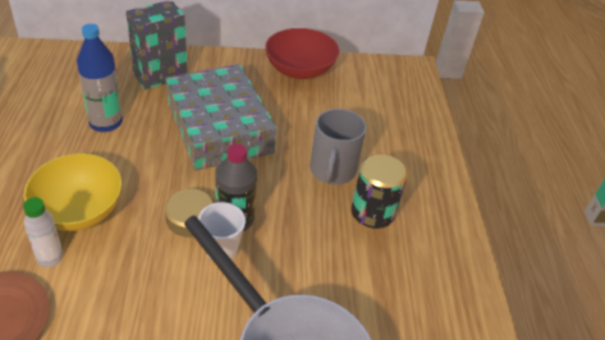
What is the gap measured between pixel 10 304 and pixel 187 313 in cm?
26.7

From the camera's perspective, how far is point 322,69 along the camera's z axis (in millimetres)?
1285

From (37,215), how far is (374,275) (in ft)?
1.719

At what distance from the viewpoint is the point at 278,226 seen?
40.78 inches

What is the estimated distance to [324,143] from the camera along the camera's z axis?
41.77 inches

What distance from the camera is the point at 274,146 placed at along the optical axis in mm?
1146

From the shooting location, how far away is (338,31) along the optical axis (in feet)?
4.955

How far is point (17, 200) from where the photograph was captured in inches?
39.96

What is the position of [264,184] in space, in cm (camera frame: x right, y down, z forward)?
(-7.0, 2.6, 110.1)

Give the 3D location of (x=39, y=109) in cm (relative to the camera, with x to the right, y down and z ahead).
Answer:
(-53.9, -12.5, 118.7)

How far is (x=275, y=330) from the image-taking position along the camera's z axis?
87.5cm

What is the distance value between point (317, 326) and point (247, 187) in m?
0.232

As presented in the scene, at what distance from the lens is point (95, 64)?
104.8 centimetres

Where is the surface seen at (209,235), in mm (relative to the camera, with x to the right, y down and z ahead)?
(-133, 94, 859)

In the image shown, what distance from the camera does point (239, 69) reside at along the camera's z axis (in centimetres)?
122.9
